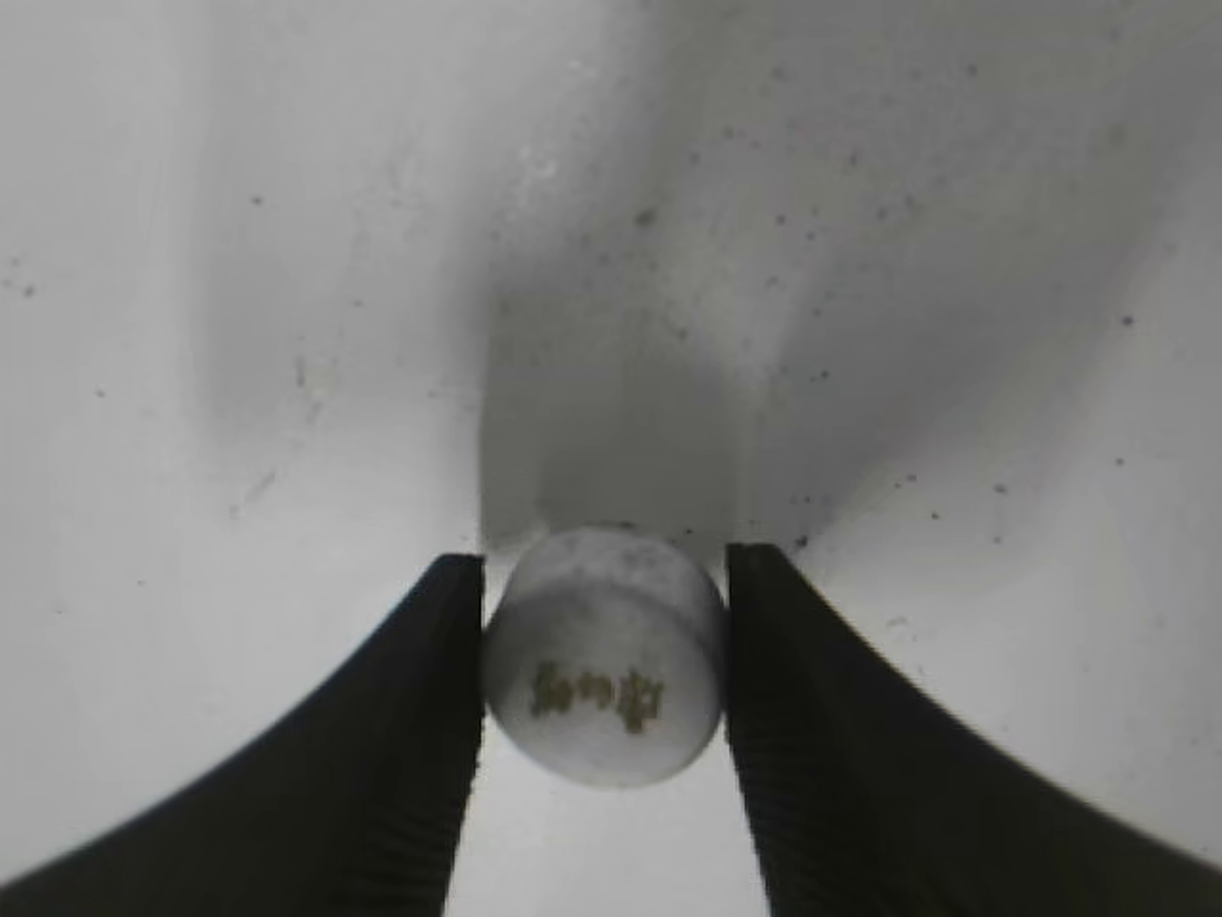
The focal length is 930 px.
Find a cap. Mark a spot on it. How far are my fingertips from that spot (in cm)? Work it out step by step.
Where the fingertips would meet: pixel (606, 620), depth ≈ 12.1 cm
Cap: pixel (602, 654), depth ≈ 10.4 cm
Forward = object depth − fingertip depth = 10.4 − 12.1 = -1.7 cm
Right of the fingertips ≈ 0.0 cm
Down from the fingertips ≈ 0.0 cm
Distance = √(forward² + right² + down²) = √((-1.7)² + 0.0² + 0.0²) = 1.7 cm
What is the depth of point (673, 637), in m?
0.105
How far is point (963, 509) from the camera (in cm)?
11.6
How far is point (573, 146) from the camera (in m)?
0.104
